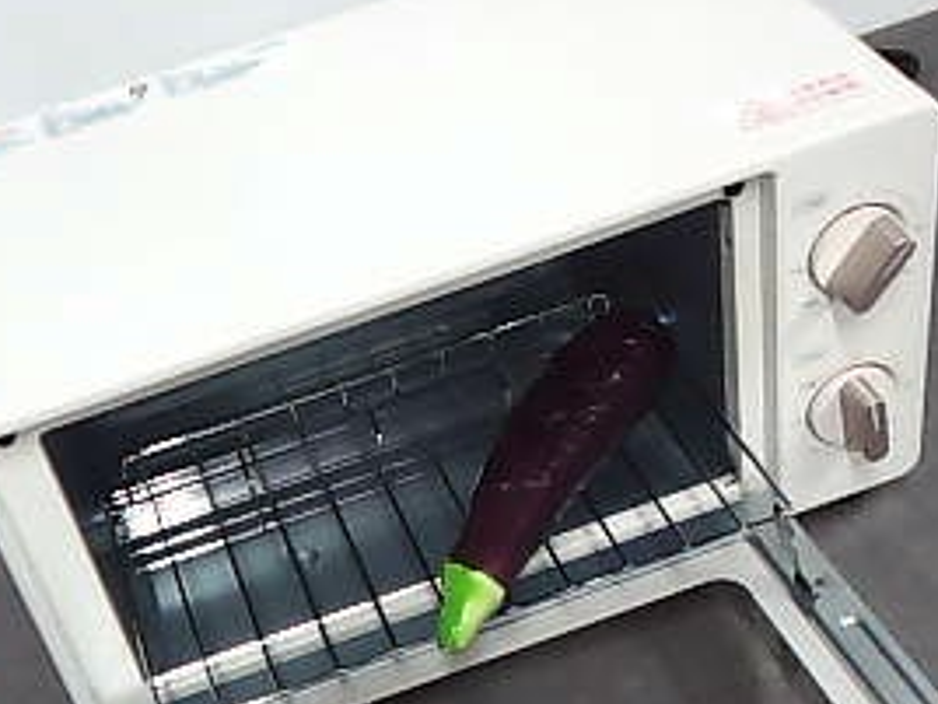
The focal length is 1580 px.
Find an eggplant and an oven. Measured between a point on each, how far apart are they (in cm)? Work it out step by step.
Eggplant: pixel (558, 450), depth ~ 60.0 cm
Oven: pixel (358, 141), depth ~ 60.4 cm
Offset across the image ~ 14.0 cm
Depth offset = 60.4 - 60.0 = 0.4 cm
Total distance = sqrt(offset across the image**2 + depth offset**2) = sqrt(14.0**2 + 0.4**2) = 14.0 cm
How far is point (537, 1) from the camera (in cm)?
65.4
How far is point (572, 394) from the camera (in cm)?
61.1
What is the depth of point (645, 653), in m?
0.664
